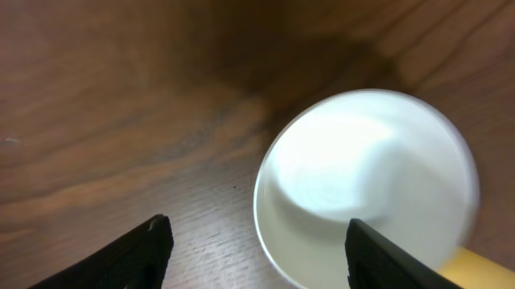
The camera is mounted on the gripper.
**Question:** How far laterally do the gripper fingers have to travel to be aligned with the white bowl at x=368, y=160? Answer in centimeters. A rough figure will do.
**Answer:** 8 centimeters right

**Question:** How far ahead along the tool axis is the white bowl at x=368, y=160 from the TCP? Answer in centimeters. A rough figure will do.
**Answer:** 9 centimeters

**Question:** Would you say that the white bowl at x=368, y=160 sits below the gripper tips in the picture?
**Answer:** no

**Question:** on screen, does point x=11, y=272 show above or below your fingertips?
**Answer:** below

